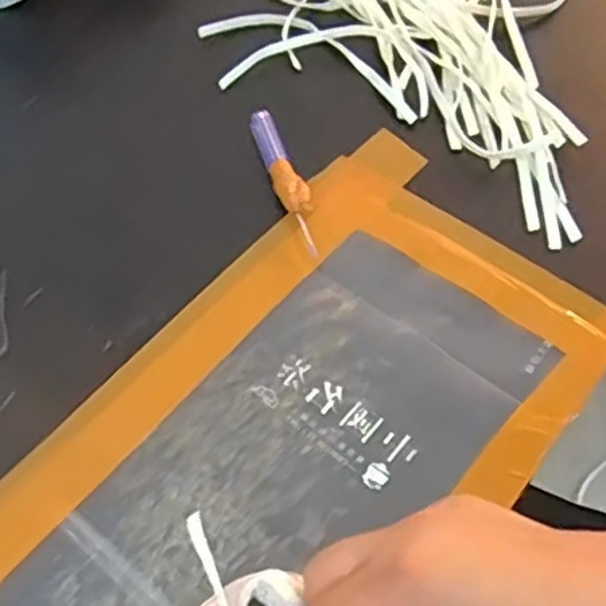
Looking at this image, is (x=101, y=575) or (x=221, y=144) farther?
(x=221, y=144)

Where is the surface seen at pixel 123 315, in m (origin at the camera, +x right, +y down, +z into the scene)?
(-0.148, 0.011, 0.630)

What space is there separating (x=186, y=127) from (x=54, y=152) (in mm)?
111

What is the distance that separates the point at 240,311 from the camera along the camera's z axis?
1.405 feet

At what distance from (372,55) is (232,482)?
12.50 inches

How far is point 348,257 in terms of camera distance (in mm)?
444

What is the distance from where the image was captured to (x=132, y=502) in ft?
1.222

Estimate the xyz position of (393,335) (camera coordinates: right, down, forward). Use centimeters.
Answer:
(5.0, 1.8, 41.2)

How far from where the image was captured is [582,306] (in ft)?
1.359

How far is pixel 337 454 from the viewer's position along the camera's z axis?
0.379 metres

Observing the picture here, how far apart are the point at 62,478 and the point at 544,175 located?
328 millimetres

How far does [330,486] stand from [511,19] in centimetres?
36.1

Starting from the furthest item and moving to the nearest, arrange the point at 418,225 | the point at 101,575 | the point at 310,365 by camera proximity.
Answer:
the point at 418,225, the point at 310,365, the point at 101,575

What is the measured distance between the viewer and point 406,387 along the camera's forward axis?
0.395 meters

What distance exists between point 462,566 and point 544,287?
218mm

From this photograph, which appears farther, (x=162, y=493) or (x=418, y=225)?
(x=418, y=225)

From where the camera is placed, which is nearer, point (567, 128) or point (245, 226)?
point (567, 128)

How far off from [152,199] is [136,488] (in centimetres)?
31.6

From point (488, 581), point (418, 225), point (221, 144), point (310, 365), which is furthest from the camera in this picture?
point (221, 144)

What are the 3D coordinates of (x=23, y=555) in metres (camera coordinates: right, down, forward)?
(-0.134, 0.122, 0.364)

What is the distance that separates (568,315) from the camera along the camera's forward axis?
413 millimetres

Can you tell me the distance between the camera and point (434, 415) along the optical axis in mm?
385

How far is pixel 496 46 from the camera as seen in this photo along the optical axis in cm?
52.9
